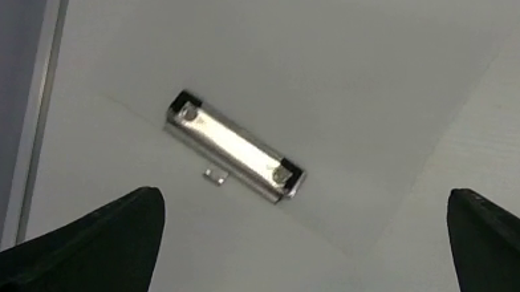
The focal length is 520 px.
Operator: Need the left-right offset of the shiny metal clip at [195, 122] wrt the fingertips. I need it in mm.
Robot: Left by 79mm.
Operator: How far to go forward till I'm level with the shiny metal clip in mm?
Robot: 142mm.
